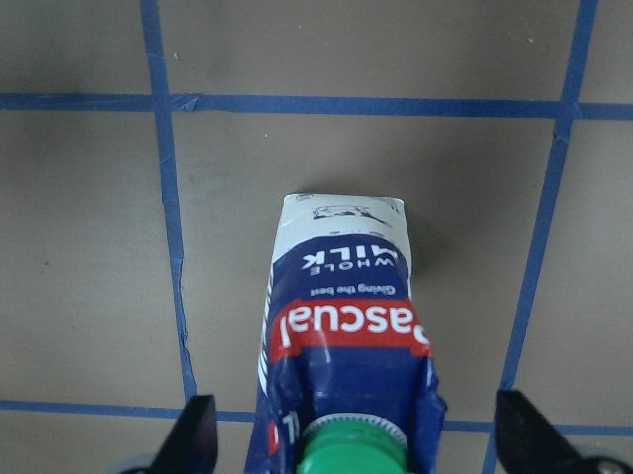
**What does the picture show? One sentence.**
A carton of whole milk with a green cap lies on a grey surface marked with blue tape lines, with dark gripper fingers at the bottom edge.

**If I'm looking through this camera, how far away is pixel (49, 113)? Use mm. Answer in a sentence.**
Its depth is about 278 millimeters.

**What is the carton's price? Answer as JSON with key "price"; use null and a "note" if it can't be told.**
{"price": null, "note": "can't tell from the photo"}

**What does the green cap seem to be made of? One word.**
Plastic

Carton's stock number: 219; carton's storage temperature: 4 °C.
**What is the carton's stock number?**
It's 219.

